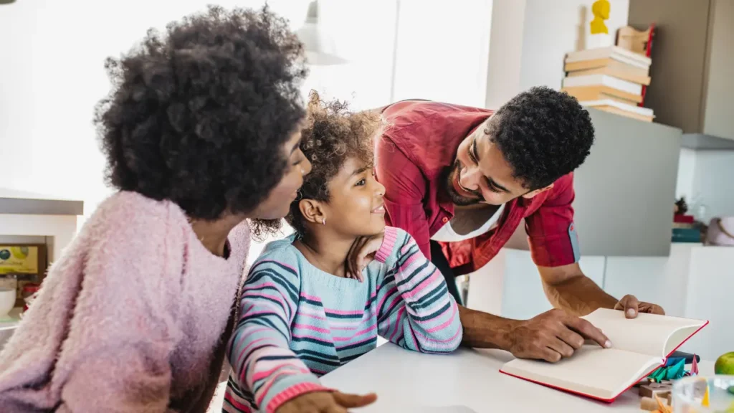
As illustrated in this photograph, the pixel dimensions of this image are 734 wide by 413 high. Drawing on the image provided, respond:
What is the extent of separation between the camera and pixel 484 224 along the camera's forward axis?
1.45 metres

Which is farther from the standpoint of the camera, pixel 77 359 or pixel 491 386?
pixel 491 386

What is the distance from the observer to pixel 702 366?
38.8 inches

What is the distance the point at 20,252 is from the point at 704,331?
279 cm

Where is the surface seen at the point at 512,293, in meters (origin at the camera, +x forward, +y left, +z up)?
(1.88, -0.51, -0.30)

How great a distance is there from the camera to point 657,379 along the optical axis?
772mm

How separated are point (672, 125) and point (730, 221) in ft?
1.87

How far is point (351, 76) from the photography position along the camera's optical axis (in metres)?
2.14

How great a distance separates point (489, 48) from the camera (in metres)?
1.99

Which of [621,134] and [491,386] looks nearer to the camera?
[491,386]

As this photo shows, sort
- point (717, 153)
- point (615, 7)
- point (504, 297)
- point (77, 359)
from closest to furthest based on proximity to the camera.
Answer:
point (77, 359)
point (504, 297)
point (615, 7)
point (717, 153)

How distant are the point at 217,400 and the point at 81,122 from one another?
2.94ft

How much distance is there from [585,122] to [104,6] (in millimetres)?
1340

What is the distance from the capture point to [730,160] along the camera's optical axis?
2.97 m

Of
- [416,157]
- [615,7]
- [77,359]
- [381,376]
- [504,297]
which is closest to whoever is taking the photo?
[77,359]

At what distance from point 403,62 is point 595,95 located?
0.79 meters

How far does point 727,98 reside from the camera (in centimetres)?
252

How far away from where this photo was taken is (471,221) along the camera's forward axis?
1.46 metres

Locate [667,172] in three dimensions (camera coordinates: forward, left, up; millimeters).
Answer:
(2377, -1327, 150)

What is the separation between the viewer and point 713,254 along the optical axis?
259cm

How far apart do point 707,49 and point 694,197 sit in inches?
37.8

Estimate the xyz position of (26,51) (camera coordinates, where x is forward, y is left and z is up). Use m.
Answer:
(1.50, 0.95, 0.43)

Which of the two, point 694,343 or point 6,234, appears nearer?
point 6,234
